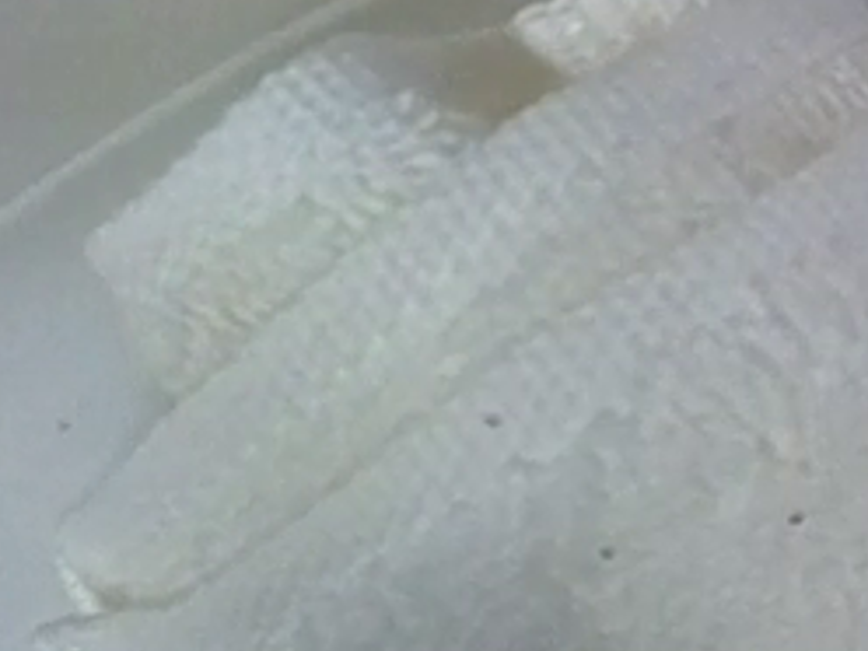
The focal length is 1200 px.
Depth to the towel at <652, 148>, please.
About 9.6 cm

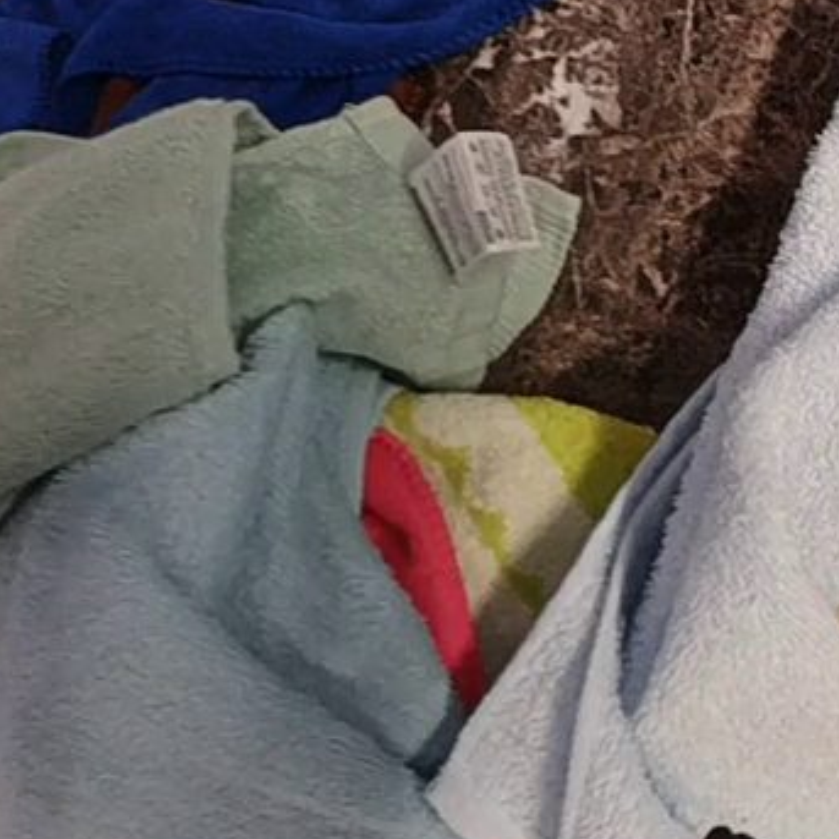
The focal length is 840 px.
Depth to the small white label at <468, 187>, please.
About 18.5 cm

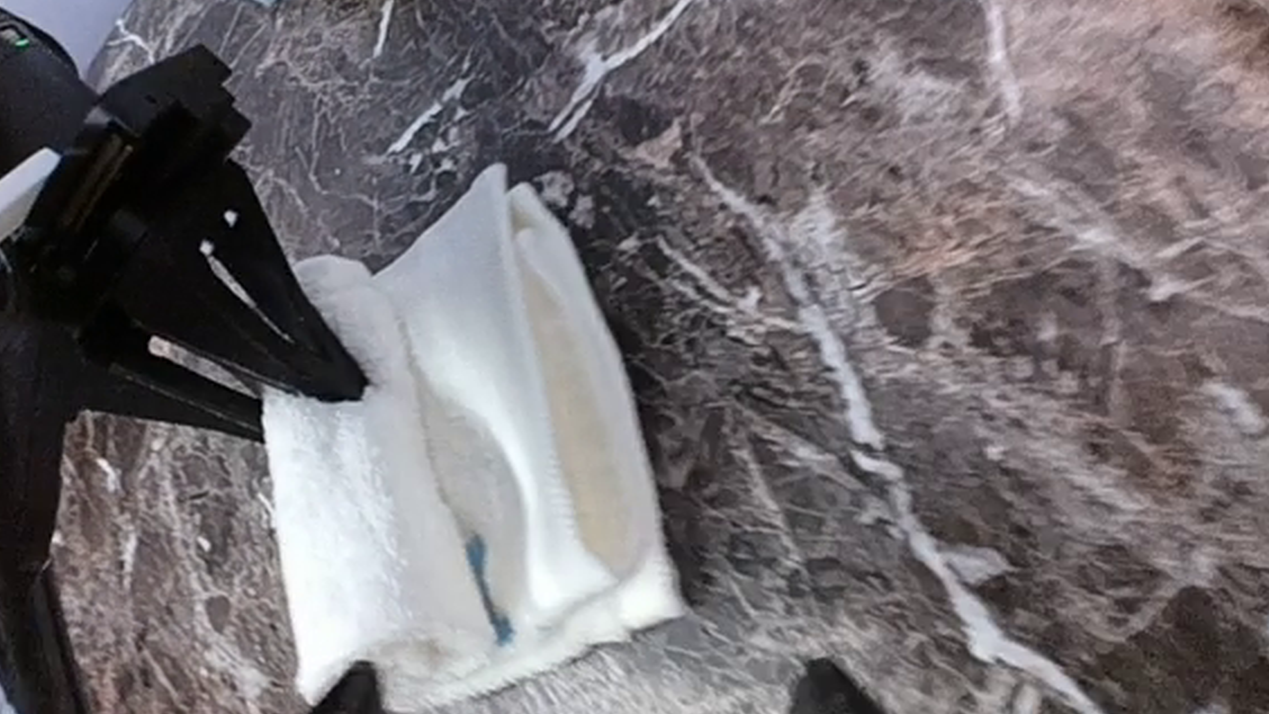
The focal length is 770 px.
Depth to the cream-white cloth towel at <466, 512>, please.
About 17.7 cm

